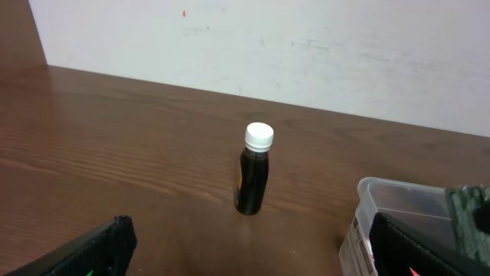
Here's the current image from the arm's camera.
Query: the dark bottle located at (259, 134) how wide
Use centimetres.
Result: The dark bottle located at (259, 134): about 3.3 centimetres.
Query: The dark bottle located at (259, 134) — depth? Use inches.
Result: Roughly 10.2 inches from the viewpoint.
